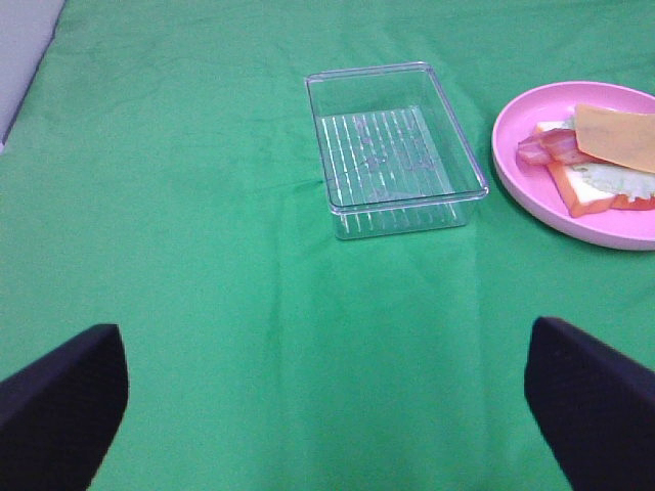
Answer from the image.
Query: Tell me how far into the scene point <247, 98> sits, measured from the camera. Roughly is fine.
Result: Estimated at 58 centimeters.
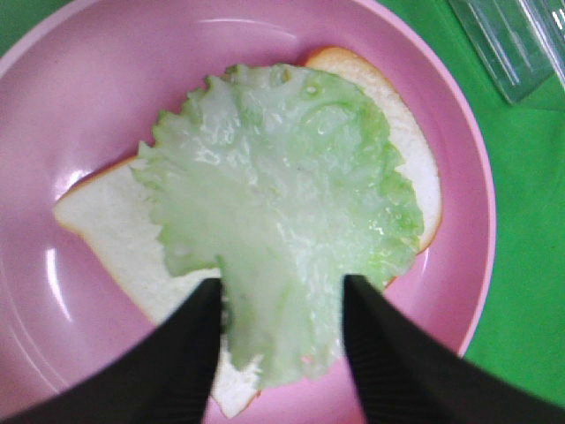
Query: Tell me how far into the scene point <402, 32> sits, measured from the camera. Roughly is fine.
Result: Estimated at 17 centimeters.
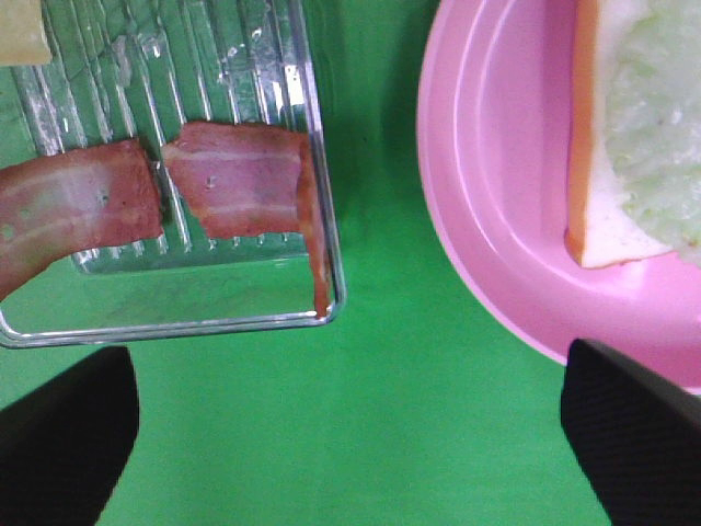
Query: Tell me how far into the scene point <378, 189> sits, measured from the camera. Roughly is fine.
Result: Estimated at 22 centimeters.
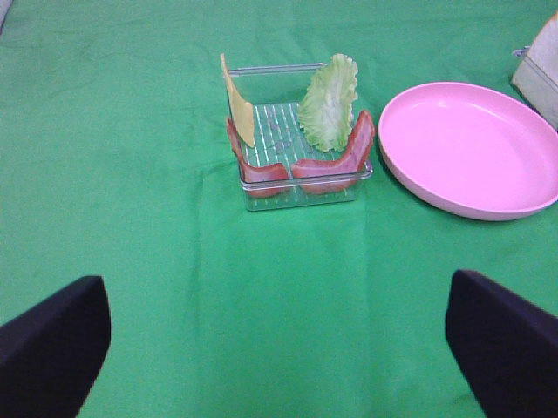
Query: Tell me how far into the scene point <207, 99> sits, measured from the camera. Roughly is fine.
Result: Estimated at 56 centimeters.
